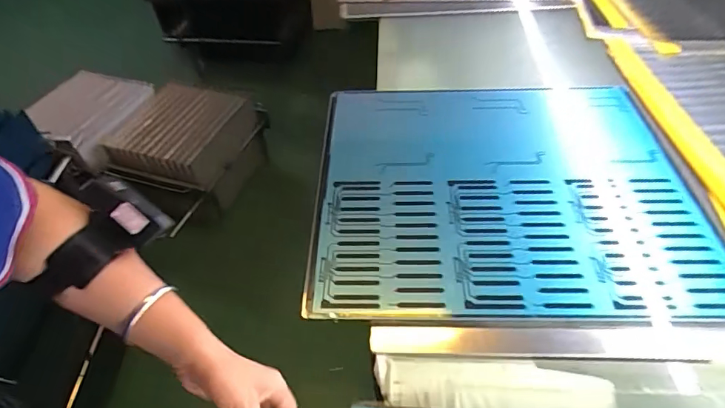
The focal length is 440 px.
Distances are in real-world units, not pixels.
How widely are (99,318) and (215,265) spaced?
1.047 metres

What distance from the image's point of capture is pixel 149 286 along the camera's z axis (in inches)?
15.48

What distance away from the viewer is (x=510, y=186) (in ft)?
2.004

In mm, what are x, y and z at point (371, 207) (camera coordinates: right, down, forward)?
(12, 5, 597)

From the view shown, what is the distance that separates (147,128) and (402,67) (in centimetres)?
103.0

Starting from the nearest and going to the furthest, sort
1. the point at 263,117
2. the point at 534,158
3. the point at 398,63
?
the point at 534,158, the point at 398,63, the point at 263,117

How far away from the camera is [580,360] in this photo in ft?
1.451

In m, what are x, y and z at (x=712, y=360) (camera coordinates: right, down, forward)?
(0.350, 0.157, 0.434)

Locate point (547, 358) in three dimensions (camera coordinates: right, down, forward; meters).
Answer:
(0.191, 0.160, 0.446)

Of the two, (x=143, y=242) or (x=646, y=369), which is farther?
(x=646, y=369)

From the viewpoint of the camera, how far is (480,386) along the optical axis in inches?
16.95

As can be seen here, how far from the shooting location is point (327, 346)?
133.6cm

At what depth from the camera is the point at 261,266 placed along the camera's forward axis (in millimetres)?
1378

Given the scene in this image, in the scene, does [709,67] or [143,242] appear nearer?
[143,242]

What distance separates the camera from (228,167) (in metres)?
1.676

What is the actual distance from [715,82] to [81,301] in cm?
97.4

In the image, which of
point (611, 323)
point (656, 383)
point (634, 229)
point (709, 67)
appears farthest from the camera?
point (709, 67)

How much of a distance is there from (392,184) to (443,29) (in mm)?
684

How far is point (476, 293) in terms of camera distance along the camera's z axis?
1.630ft

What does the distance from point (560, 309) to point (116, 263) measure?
44.9 cm

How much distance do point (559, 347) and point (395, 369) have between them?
0.569ft

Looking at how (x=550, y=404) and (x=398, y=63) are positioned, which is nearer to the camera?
(x=550, y=404)

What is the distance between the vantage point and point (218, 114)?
1659 mm
